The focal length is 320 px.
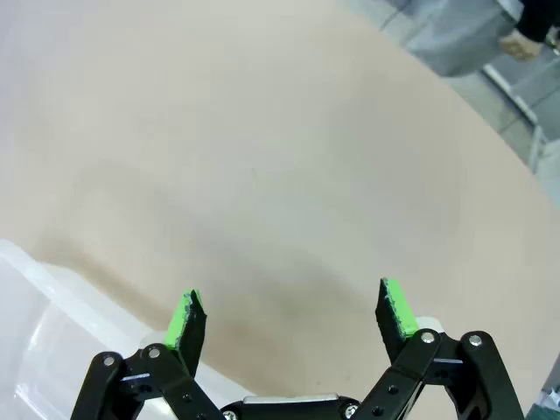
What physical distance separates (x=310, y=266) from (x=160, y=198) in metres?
0.131

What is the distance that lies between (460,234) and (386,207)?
88 mm

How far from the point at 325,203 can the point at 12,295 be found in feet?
0.976

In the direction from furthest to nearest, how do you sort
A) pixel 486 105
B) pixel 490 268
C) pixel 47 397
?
pixel 486 105, pixel 490 268, pixel 47 397

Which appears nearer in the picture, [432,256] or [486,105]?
[432,256]

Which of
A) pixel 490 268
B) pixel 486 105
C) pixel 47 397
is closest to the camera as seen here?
pixel 47 397

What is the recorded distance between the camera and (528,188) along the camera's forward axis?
0.981 feet

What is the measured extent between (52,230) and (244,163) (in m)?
0.178

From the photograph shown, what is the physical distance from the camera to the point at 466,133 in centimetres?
29.1

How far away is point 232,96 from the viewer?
25.7 centimetres

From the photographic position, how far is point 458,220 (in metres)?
0.276

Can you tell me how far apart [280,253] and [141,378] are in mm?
169

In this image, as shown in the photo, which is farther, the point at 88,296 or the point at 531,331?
the point at 531,331

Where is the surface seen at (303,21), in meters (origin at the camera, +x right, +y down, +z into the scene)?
(0.023, -0.196, 0.277)

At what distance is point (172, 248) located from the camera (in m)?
0.236

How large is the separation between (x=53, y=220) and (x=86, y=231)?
3.6 centimetres

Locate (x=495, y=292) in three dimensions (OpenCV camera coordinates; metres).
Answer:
(0.227, 0.081, 0.275)

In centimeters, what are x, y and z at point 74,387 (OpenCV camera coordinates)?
(-18.1, 15.1, 20.8)

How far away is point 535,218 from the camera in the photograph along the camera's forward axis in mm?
296

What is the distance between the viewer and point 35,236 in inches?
8.60

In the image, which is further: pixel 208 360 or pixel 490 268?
pixel 490 268

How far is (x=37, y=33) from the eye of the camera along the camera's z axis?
0.775 feet

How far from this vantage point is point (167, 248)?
9.26 inches
